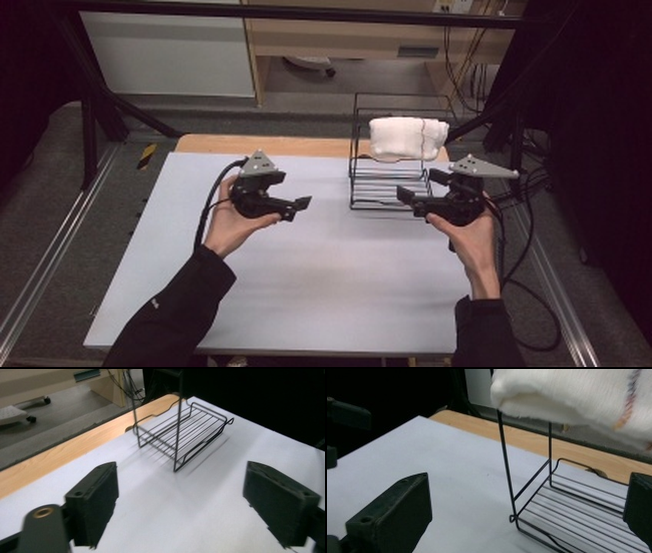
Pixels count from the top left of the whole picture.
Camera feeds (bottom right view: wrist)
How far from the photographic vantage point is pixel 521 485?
0.401m

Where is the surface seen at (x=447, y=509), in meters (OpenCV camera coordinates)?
(-0.072, 0.085, 0.387)

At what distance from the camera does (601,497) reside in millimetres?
346

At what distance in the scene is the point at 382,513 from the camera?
0.216 feet

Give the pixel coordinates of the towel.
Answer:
[606,385]

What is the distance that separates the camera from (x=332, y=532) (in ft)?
1.286

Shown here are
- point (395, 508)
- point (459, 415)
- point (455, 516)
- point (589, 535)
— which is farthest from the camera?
point (459, 415)

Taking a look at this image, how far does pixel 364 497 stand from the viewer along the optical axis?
0.453m

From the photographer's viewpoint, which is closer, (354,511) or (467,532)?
(467,532)

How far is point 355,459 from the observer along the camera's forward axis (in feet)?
1.895

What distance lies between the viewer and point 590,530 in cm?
30.4

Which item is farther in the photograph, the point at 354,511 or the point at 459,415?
the point at 459,415

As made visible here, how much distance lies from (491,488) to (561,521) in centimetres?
14.1

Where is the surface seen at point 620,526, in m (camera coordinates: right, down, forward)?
(0.191, 0.095, 0.299)

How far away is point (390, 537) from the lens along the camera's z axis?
0.219ft

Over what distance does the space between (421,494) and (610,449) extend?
153.2cm

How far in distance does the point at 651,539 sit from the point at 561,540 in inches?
9.57

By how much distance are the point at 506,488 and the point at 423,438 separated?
1.032ft

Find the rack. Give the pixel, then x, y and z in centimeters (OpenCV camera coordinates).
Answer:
(576, 517), at (13.5, 8.7, 32.6)
